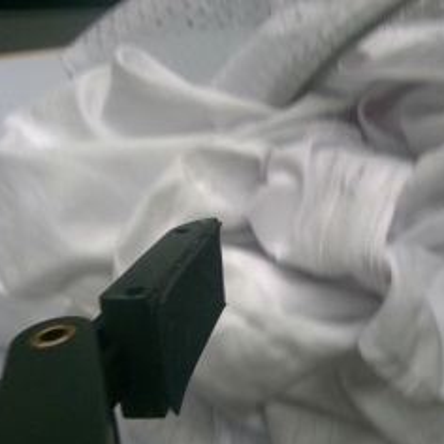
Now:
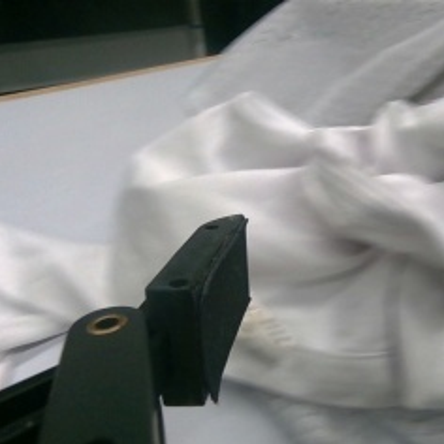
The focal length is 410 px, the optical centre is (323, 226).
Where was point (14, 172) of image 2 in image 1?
out of view
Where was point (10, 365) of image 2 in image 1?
out of view
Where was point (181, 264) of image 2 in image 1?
on the gripper
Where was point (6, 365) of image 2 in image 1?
out of view
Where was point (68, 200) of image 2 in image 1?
out of view
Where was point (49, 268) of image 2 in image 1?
out of view
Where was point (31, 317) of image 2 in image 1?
out of view
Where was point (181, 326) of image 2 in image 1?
on the gripper
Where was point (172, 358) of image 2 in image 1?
on the gripper
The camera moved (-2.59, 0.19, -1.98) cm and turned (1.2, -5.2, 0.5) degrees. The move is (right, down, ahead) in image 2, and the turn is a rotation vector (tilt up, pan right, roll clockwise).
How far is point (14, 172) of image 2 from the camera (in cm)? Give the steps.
Same point in image 1: out of view, so can't triangulate
Depth ~ 27.6 cm
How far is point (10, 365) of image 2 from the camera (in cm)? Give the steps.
Same point in image 1: out of view, so can't triangulate
Depth ~ 16.7 cm
